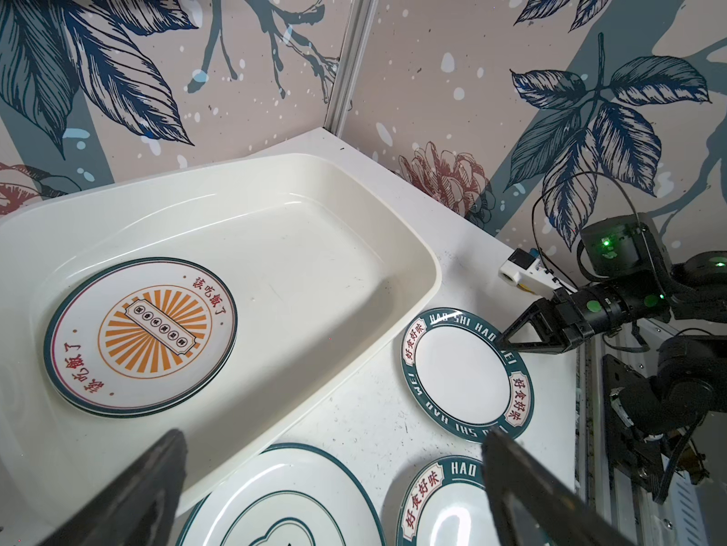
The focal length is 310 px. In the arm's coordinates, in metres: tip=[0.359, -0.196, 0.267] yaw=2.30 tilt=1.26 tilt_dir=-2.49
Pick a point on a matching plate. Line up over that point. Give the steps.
Matching plate: at (294, 499)
Going straight down, the gripper lands at: (262, 543)
Offset right in the picture ≈ 0.024 m
Offset up in the picture ≈ 0.030 m
Picture right, in the arm's axes = (cos(yaw), sin(yaw)) = (cos(2.30), sin(2.30)) = (-0.666, 0.746)
Picture up, in the arm's axes = (-sin(yaw), cos(yaw)) = (-0.746, -0.666)
Move = offset right * picture right + offset up * picture up = 0.024 * (-0.666, 0.746) + 0.030 * (-0.746, -0.666) = (-0.038, -0.002) m
New position = tip + move = (0.359, -0.196) + (-0.038, -0.002) = (0.321, -0.198) m
Length of the move = sqrt((-0.038)^2 + (-0.002)^2) = 0.038 m
Lined up before moving (within 0.02 m)? 0.038 >= 0.02, so no
